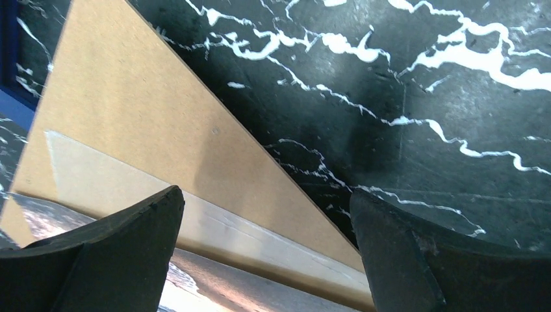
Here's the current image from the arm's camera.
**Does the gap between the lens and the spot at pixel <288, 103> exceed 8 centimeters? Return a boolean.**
true

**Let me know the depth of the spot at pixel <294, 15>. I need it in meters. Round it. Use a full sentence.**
Seen from the camera, the spot at pixel <294, 15> lies at a depth of 0.14 meters.

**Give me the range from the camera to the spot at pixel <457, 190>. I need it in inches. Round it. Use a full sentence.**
From where the picture was taken, the spot at pixel <457, 190> is about 6 inches away.

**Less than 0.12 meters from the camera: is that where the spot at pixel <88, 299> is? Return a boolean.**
true

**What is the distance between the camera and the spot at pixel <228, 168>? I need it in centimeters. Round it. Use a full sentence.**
Seen from the camera, the spot at pixel <228, 168> lies at a depth of 17 centimeters.

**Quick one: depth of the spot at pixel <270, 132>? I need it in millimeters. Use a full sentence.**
The spot at pixel <270, 132> is at a depth of 170 millimeters.

